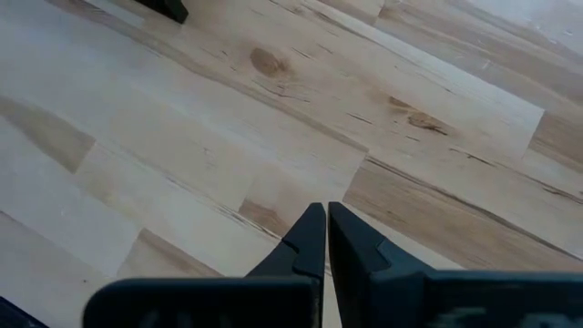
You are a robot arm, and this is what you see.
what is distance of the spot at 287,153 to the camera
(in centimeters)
22.2 cm.
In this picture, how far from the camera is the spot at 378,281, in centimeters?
5.6 cm.
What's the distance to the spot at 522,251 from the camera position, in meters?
0.207 m.
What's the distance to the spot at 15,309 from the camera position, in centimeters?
21.6 cm.
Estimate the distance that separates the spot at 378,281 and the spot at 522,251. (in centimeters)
21.2 cm.
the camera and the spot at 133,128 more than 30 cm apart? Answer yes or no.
No.
